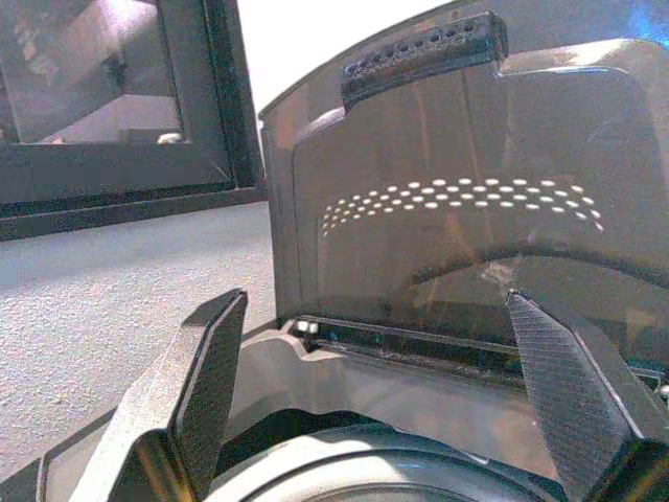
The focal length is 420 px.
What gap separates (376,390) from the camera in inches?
16.30

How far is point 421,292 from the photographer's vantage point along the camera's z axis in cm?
40.7

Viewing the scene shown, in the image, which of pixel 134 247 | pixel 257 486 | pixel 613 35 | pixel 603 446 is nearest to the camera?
pixel 603 446

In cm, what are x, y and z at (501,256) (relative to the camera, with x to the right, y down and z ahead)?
(13.5, 1.1, 34.5)

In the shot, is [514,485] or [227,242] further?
[227,242]

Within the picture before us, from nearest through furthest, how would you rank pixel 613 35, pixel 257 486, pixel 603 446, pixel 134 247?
pixel 603 446, pixel 613 35, pixel 257 486, pixel 134 247

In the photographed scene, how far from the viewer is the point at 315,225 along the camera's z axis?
468 mm

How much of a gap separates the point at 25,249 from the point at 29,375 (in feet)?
0.46

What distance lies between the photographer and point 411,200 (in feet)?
1.27

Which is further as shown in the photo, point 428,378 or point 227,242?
point 227,242

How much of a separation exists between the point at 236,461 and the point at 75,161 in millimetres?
405

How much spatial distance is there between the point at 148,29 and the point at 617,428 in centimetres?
70.6

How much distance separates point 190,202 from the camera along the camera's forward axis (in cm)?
59.3

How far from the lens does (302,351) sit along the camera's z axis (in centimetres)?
46.0

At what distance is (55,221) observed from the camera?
0.47 m

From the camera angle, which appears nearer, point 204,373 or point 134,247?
point 204,373

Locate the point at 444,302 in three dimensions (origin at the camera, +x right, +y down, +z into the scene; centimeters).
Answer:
(10.0, 5.6, 39.3)

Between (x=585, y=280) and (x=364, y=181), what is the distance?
21.1 cm

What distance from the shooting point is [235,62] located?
2.145ft

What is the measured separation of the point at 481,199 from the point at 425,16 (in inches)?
6.22

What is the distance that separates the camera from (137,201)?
1.822 ft

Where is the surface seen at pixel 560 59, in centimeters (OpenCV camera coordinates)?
(14.9, -12.3, 28.0)

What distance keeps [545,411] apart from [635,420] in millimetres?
28
